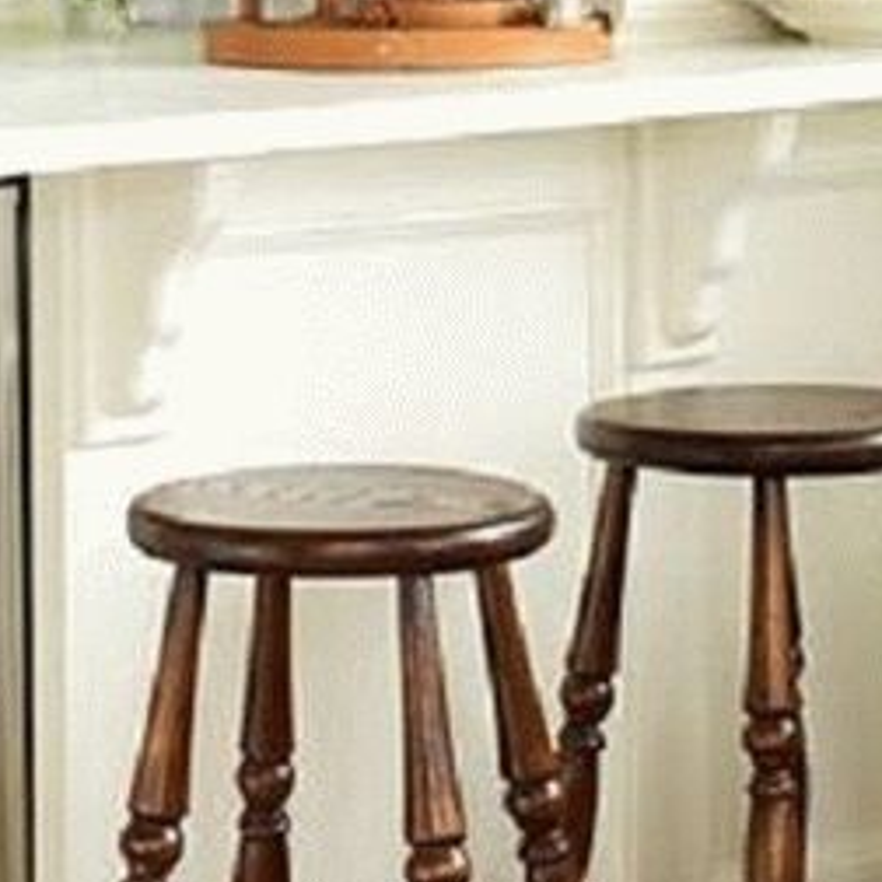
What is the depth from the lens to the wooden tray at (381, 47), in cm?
391.4
